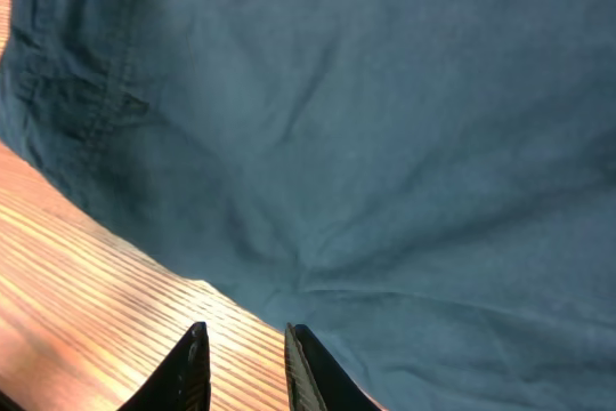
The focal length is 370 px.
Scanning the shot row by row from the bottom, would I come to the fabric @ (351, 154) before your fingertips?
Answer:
no
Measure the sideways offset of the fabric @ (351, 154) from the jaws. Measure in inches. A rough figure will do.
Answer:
right by 2 inches
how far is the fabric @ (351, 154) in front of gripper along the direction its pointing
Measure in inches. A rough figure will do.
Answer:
5 inches
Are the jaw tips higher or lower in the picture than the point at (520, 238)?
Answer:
lower
